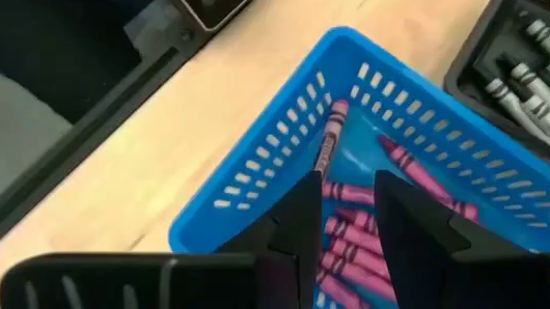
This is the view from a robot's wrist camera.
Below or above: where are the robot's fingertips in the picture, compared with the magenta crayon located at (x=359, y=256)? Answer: The robot's fingertips appear above the magenta crayon located at (x=359, y=256) in the picture.
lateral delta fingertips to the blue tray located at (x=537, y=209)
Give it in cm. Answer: Just about 8.9 centimetres right.
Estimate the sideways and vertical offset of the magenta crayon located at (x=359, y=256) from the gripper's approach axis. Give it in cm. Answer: Move 0.9 centimetres right and 6.7 centimetres down.
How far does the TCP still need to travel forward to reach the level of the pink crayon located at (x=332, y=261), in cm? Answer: 3.9 centimetres ahead.
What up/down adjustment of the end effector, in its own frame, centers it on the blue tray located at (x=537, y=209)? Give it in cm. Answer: The up/down move of the end effector in its own frame that lines it up with the blue tray located at (x=537, y=209) is 3.5 centimetres down.
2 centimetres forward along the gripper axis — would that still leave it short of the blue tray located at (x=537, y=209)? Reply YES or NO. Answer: YES
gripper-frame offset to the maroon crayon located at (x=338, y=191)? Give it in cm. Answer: It's 0.1 centimetres left, 4.1 centimetres down and 5.9 centimetres forward.
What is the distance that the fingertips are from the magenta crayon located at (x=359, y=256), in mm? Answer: Roughly 78 millimetres.
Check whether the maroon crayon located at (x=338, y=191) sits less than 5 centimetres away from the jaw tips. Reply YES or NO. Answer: NO
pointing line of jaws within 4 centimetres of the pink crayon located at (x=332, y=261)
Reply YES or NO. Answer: NO
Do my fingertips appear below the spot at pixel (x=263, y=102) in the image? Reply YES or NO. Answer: YES.
